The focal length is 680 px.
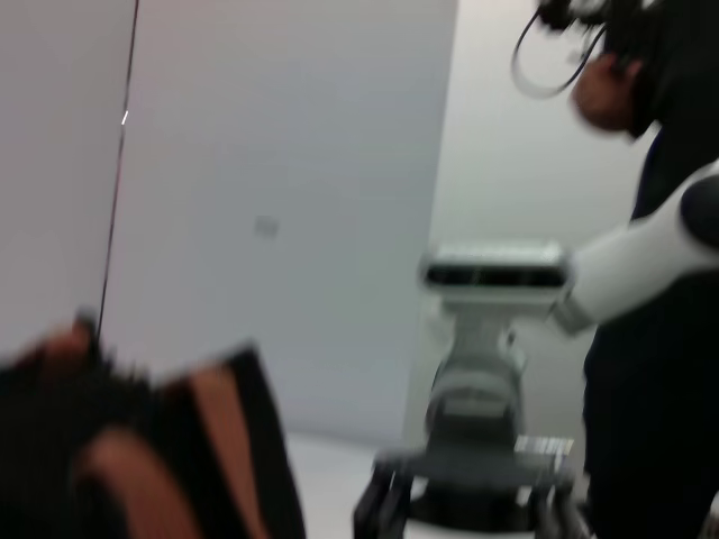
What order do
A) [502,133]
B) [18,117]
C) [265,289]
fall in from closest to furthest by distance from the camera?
[18,117] < [265,289] < [502,133]

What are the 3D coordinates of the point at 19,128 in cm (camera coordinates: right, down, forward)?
(-34.0, -14.8, 70.7)

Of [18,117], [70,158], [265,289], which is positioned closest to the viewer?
[18,117]

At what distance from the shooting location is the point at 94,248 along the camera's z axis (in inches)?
35.69

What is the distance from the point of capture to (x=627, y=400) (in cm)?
95.0

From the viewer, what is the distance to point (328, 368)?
92.9 cm

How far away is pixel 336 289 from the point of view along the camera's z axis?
913mm

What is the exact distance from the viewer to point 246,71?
88.6 centimetres

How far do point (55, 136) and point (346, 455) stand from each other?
525mm

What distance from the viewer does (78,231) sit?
0.860 m

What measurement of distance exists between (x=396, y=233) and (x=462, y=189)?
1142 millimetres

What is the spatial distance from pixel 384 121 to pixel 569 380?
1438 mm

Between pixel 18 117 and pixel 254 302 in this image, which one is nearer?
pixel 18 117

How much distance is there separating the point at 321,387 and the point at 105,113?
453mm

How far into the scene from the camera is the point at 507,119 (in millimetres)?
1954

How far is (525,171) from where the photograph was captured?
196.4 centimetres

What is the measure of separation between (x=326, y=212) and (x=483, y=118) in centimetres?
119.3

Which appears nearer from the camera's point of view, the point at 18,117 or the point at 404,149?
the point at 18,117

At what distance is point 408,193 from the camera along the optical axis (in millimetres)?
885

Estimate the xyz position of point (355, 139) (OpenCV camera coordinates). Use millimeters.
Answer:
(4, -171, 881)

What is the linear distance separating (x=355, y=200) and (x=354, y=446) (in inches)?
13.15

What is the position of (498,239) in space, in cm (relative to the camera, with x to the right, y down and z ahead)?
(42.5, -9.6, 199.2)

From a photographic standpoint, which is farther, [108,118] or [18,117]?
[108,118]
